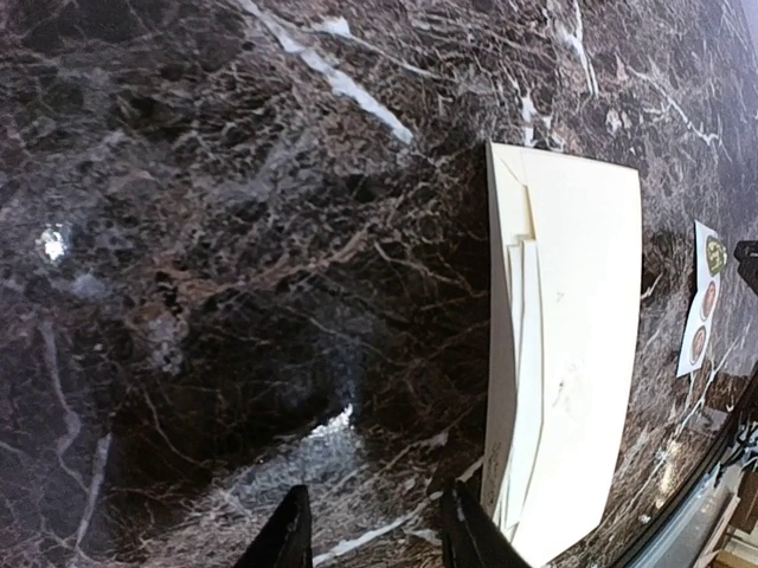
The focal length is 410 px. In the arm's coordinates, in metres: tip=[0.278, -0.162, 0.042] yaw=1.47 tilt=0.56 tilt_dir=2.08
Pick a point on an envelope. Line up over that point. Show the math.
Envelope: pixel (585, 343)
Where the gripper would land: (334, 452)
Gap right in the picture ≈ 0.119 m
Gap up in the picture ≈ 0.018 m
Picture right, in the arm's axes = (cos(yaw), sin(yaw)) = (cos(1.47), sin(1.47)) = (0.101, 0.995)
Picture up, in the arm's axes = (-sin(yaw), cos(yaw)) = (-0.995, 0.101)
Move = gap right · picture right + gap up · picture up = 0.119 · (0.101, 0.995) + 0.018 · (-0.995, 0.101) = (-0.006, 0.120) m
New position = tip + move = (0.278, -0.162) + (-0.006, 0.120) = (0.272, -0.042) m
Length of the move = √((-0.006)² + 0.120²) = 0.120 m
Lined up before moving (within 0.02 m)? 0.120 ≥ 0.02, so no
